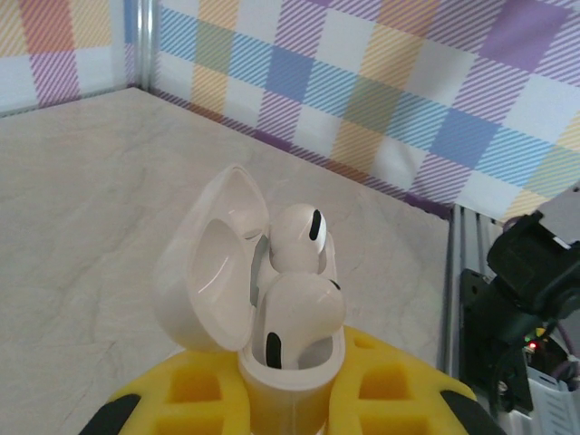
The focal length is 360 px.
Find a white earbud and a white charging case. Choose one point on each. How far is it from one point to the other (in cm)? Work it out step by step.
White earbud: pixel (304, 308), depth ≈ 6.7 cm
White charging case: pixel (206, 312), depth ≈ 5.8 cm
Offset across the image ≈ 1.7 cm
Depth offset = 6.7 - 5.8 = 0.9 cm
Distance = sqrt(offset across the image^2 + depth offset^2) = sqrt(1.7^2 + 0.9^2) = 1.9 cm
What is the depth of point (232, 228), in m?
0.08
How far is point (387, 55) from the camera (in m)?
0.62
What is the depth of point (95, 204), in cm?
44.7
